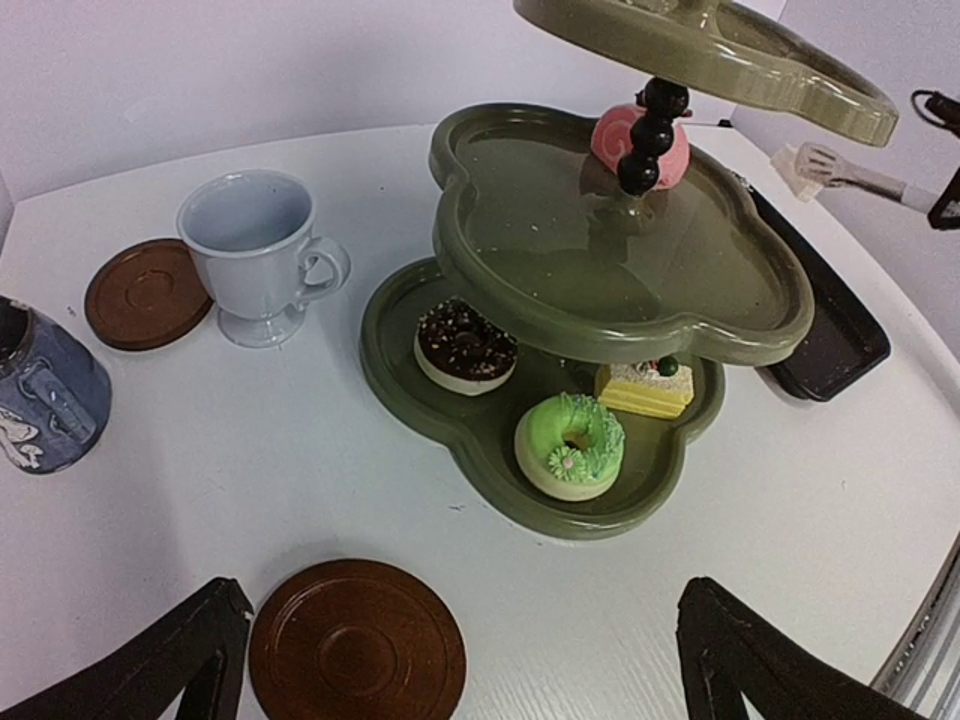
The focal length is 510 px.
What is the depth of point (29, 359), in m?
0.207
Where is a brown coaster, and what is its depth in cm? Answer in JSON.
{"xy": [147, 299], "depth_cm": 33.3}
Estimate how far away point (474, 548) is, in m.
0.276
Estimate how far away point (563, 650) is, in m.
0.246
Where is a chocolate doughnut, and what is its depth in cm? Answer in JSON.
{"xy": [465, 353], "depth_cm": 32.7}
